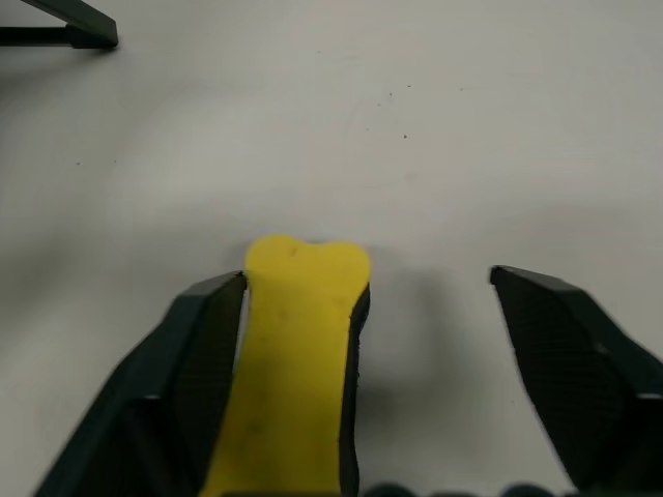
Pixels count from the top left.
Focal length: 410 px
- Tell me the distance from the camera to the surface at (500, 293). Give it in meters. Digits only.
= 0.097
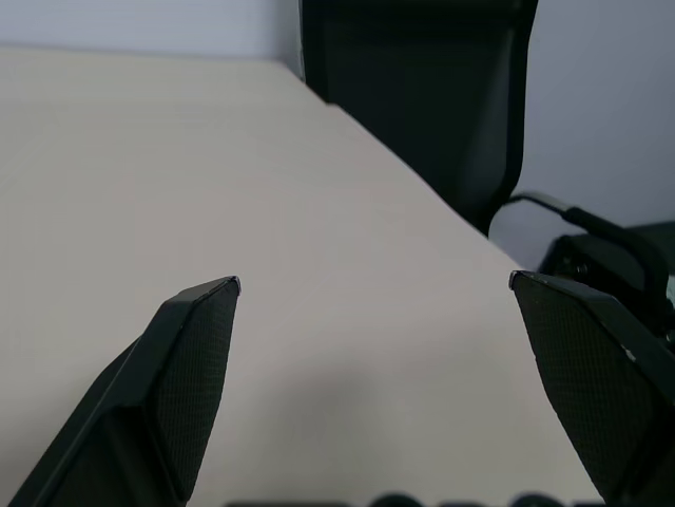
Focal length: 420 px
- Tell me the distance from the camera to the surface at (590, 316). Give it in meters. Digits only.
= 0.073
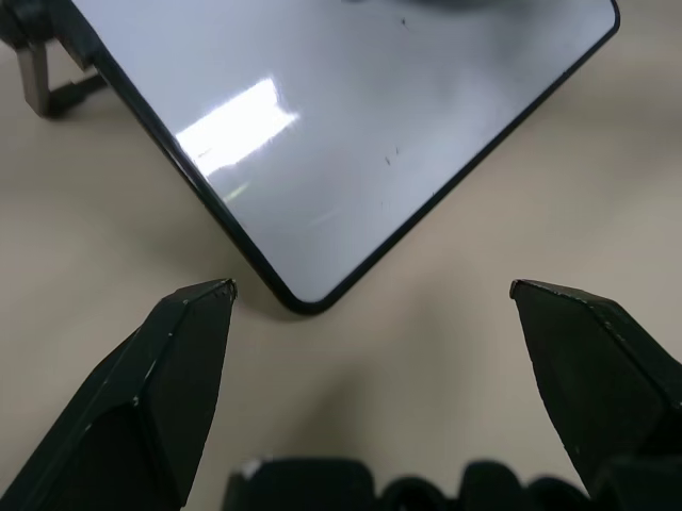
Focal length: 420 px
- Tell me the distance from the camera to the surface at (628, 332). Give it in meters. Digits only.
= 0.069
